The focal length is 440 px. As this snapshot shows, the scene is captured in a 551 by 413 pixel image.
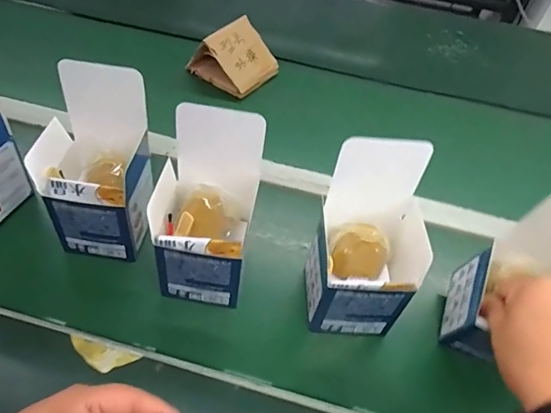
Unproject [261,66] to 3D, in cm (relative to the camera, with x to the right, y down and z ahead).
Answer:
(-2.4, -22.8, 71.7)

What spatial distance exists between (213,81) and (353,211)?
1.347 feet

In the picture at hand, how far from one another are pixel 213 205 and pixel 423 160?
0.196 m

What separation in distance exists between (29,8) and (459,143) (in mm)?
827

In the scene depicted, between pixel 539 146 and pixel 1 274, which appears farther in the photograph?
pixel 539 146

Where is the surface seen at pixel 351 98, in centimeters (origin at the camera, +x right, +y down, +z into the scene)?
(13.5, -19.2, 79.3)

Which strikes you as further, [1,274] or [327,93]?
[327,93]

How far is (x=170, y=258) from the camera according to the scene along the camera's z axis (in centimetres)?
40.2

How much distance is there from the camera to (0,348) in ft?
1.268

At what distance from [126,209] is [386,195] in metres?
0.246

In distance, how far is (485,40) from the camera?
90.8 cm

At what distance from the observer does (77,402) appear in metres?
0.311

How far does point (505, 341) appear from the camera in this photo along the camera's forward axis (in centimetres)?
31.7

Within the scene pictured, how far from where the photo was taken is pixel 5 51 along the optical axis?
0.876m

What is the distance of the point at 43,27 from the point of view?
852 mm

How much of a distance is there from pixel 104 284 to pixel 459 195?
654 millimetres

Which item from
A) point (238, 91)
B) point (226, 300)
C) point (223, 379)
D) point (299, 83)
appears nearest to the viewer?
point (223, 379)

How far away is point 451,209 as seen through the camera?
57.6 centimetres

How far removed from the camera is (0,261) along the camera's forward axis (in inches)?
18.13

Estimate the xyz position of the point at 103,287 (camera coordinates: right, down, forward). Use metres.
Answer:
(-0.200, 0.094, 0.506)

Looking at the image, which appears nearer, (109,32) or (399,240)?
(399,240)

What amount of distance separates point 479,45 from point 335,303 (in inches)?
27.80

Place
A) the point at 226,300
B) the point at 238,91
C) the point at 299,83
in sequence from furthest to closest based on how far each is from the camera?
the point at 299,83 → the point at 238,91 → the point at 226,300
